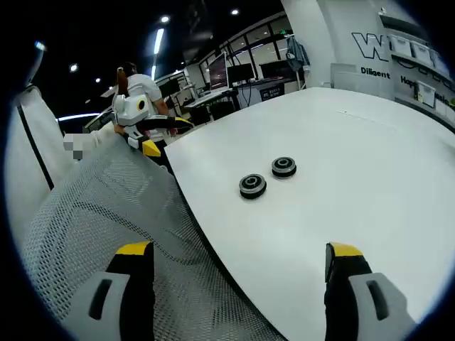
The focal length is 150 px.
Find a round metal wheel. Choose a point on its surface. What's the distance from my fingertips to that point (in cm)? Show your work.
Where the fingertips would meet: pixel (238, 243), depth ≈ 12.5 cm
Round metal wheel: pixel (253, 185), depth ≈ 23.4 cm
Ahead = object depth − fingertip depth = 23.4 − 12.5 = 10.9 cm
Right of the fingertips ≈ 2.6 cm
Down from the fingertips ≈ -4.5 cm
Total distance = √(ahead² + right² + down²) = √(10.9² + 2.6² + (-4.5)²) = 12.1 cm
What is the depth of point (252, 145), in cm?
38.5
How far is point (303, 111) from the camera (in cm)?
51.2
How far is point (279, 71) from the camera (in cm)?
209.4
